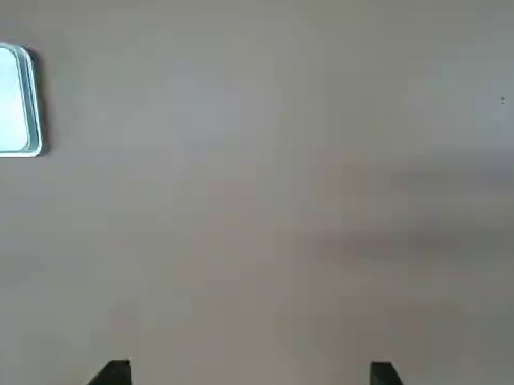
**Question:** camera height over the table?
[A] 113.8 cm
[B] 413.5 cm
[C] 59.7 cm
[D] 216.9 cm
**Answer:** [C]

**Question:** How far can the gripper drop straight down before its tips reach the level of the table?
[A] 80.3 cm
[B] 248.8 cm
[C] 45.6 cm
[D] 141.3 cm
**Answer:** [C]

